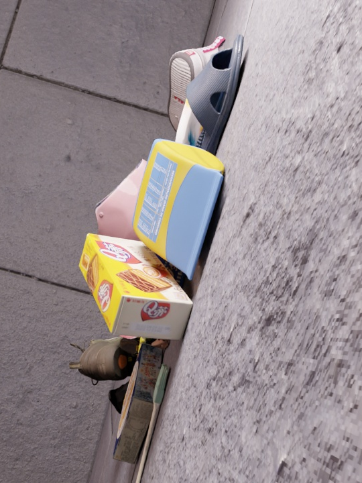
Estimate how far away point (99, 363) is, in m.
1.278
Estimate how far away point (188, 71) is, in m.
1.270
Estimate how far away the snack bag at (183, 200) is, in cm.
91.7
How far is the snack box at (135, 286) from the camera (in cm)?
93.4
